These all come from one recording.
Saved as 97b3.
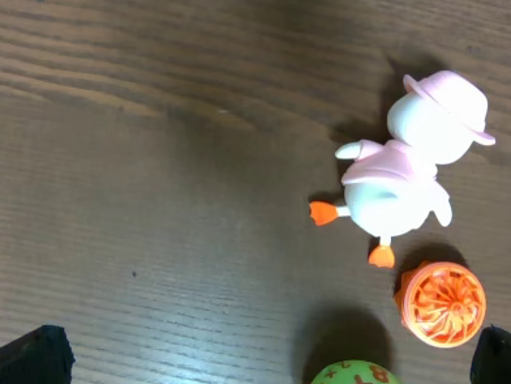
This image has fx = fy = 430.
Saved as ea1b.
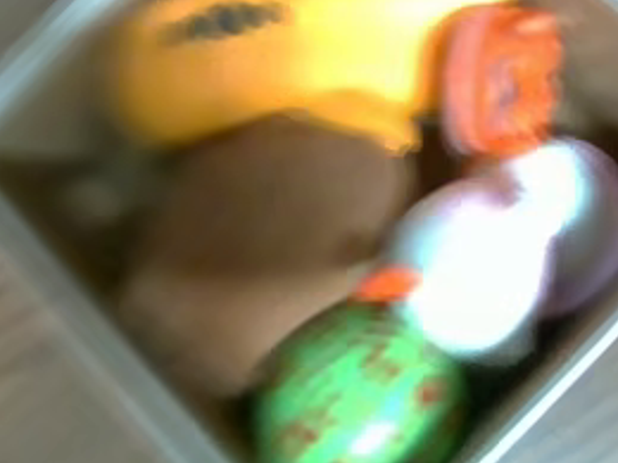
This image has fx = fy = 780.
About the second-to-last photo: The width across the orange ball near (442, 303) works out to 54 millimeters.
